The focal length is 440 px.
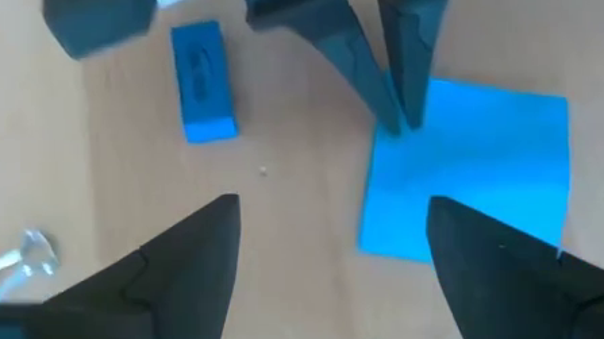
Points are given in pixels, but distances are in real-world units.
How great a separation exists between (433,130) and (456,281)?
3.70 inches

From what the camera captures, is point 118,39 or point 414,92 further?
point 414,92

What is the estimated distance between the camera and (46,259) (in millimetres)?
174

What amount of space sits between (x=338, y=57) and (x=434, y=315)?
0.10 metres

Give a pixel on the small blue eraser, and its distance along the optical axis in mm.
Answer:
(202, 79), 175 mm

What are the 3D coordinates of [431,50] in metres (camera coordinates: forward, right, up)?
(0.151, 0.046, 0.042)

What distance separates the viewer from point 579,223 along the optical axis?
17.6cm

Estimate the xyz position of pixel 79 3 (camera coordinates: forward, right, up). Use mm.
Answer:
(115, -60, 45)

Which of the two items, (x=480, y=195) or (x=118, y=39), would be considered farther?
(x=480, y=195)

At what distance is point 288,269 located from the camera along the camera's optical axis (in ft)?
0.57

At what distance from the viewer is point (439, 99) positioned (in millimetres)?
177

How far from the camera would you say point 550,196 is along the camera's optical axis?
0.552 ft

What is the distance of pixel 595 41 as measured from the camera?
185 millimetres

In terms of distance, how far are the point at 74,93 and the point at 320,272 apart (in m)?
0.13

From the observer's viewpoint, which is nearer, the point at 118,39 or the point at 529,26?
the point at 118,39

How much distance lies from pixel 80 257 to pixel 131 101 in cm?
6.5

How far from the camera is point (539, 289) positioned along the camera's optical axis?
65 millimetres

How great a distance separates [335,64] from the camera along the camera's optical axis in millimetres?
146
